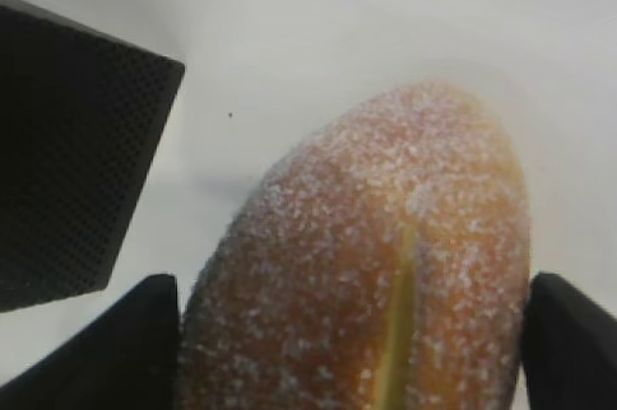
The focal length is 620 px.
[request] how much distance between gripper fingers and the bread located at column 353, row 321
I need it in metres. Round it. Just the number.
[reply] 0.02
